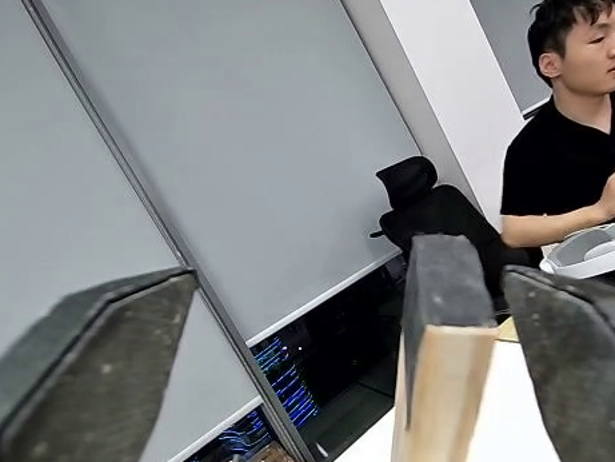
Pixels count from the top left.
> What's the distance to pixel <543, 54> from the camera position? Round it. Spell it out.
ninety-two centimetres
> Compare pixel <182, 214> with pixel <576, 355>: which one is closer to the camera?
pixel <576, 355>
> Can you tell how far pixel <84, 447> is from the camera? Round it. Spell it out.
six centimetres
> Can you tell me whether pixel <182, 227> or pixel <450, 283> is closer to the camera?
pixel <450, 283>
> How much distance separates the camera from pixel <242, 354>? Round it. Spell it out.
one hundred forty-five centimetres
